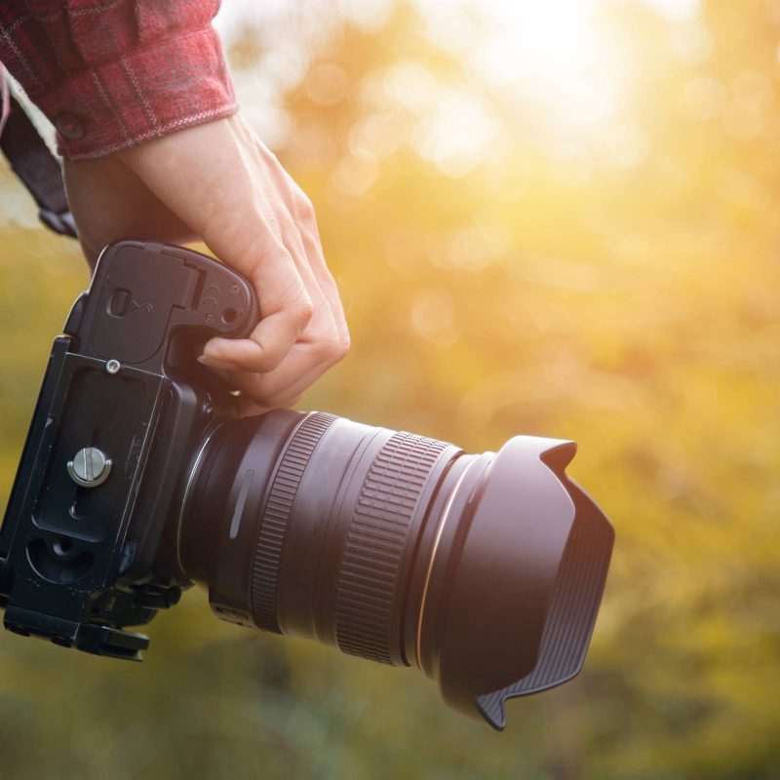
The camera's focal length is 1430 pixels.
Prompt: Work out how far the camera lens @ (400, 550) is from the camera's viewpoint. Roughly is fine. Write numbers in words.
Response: five hundred twenty-seven millimetres

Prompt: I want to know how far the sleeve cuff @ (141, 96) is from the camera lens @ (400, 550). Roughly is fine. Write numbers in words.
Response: one hundred eighty-seven millimetres

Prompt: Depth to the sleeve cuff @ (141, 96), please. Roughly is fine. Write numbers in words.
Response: five hundred millimetres

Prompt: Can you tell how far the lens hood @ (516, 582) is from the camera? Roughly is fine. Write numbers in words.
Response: five hundred two millimetres

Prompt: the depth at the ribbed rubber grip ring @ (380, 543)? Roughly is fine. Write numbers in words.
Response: five hundred twenty-eight millimetres

